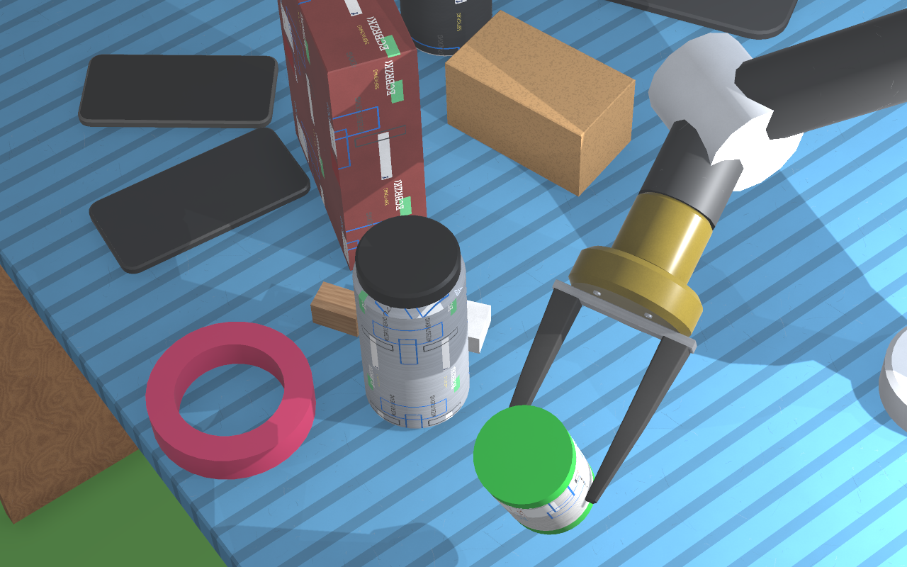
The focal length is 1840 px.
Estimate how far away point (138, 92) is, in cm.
145.9
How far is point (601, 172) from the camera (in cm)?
140.7
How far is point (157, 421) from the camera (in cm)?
125.2
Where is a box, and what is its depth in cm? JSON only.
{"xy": [539, 102], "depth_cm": 135.8}
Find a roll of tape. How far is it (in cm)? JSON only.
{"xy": [244, 446], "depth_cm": 123.8}
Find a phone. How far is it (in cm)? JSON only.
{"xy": [198, 200], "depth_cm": 139.0}
